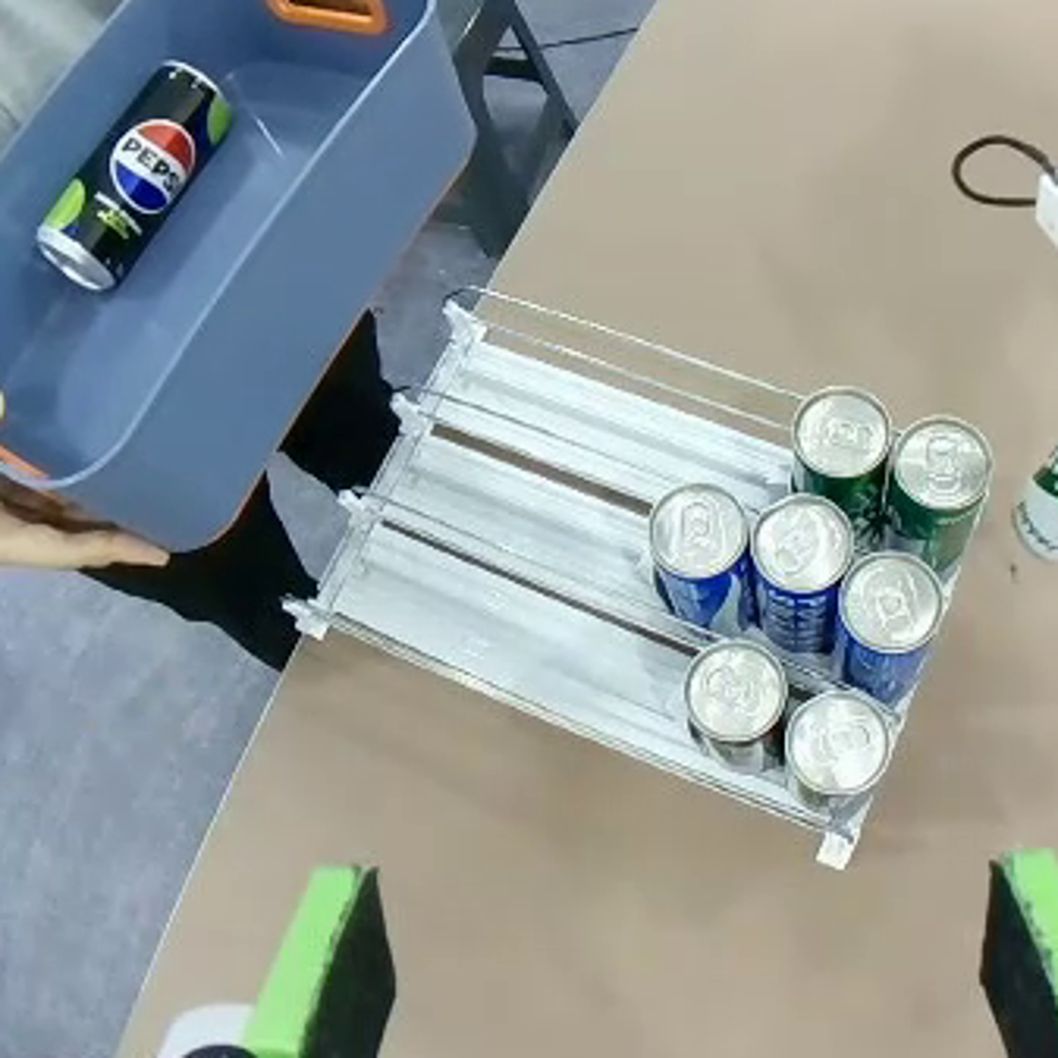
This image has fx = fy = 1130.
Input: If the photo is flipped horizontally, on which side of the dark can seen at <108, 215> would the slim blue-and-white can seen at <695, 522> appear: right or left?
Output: Left.
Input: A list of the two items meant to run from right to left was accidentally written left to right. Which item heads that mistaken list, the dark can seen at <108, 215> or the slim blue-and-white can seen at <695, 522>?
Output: The dark can.
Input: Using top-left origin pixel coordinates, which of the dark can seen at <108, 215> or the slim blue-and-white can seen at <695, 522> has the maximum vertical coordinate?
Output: The slim blue-and-white can.
